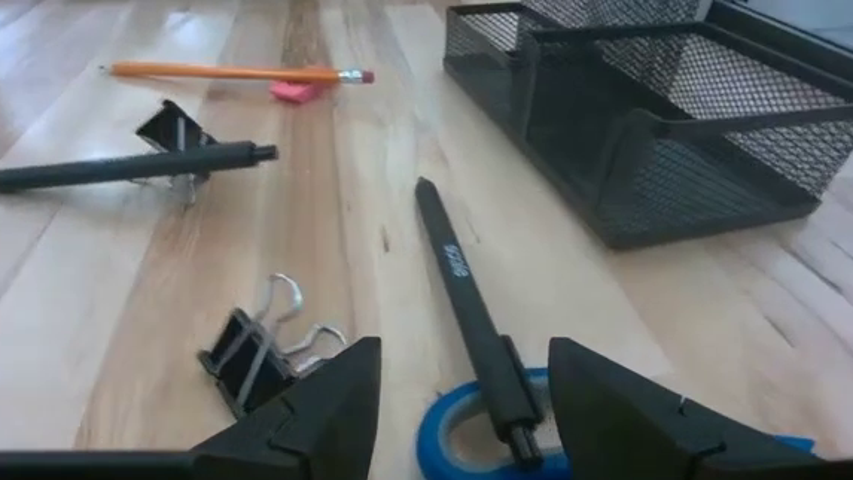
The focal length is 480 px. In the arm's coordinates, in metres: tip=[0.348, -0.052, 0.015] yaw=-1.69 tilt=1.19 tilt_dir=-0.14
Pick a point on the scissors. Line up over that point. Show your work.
Scissors: at (462, 446)
Where the gripper would land: (456, 410)
Offset right in the picture ≈ 0.002 m
Offset up in the picture ≈ -0.004 m
Picture right, in the arm's axes = (cos(yaw), sin(yaw)) = (cos(-1.69), sin(-1.69)) = (-0.119, -0.993)
Picture up, in the arm's axes = (-sin(yaw), cos(yaw)) = (0.993, -0.119)
Move = offset right × picture right + offset up × picture up = 0.002 × (-0.119, -0.993) + (-0.004) × (0.993, -0.119) = (-0.004, -0.002) m
Goal = tip + move = (0.348, -0.052) + (-0.004, -0.002) = (0.344, -0.054) m
Distance to move = √((-0.004)² + (-0.002)²) = 0.004 m
Lined up before the move (within 0.02 m)? 0.004 < 0.02, so yes
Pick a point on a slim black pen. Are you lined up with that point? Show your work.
Slim black pen: at (472, 312)
Where the gripper would land: (456, 410)
Offset right in the picture ≈ 0.006 m
Offset up in the picture ≈ 0.029 m
Picture right, in the arm's axes = (cos(yaw), sin(yaw)) = (cos(-1.69), sin(-1.69)) = (-0.119, -0.993)
Picture up, in the arm's axes = (-sin(yaw), cos(yaw)) = (0.993, -0.119)
Move = offset right × picture right + offset up × picture up = 0.006 × (-0.119, -0.993) + 0.029 × (0.993, -0.119) = (0.028, -0.009) m
Goal = tip + move = (0.348, -0.052) + (0.028, -0.009) = (0.376, -0.061) m
Distance to move = √(0.028² + (-0.009)²) = 0.029 m
Lined up (within 0.02 m)? 0.029 ≥ 0.02, so no
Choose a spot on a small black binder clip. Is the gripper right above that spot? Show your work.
Small black binder clip: at (246, 358)
Where the gripper would land: (456, 410)
Offset right in the picture ≈ -0.058 m
Offset up in the picture ≈ 0.015 m
Picture right, in the arm's axes = (cos(yaw), sin(yaw)) = (cos(-1.69), sin(-1.69)) = (-0.119, -0.993)
Picture up, in the arm's axes = (-sin(yaw), cos(yaw)) = (0.993, -0.119)
Move = offset right × picture right + offset up × picture up = -0.058 × (-0.119, -0.993) + 0.015 × (0.993, -0.119) = (0.022, 0.056) m
Goal = tip + move = (0.348, -0.052) + (0.022, 0.056) = (0.370, 0.004) m
Distance to move = √(0.022² + 0.056²) = 0.060 m
Lined up (within 0.02 m)? 0.060 ≥ 0.02, so no
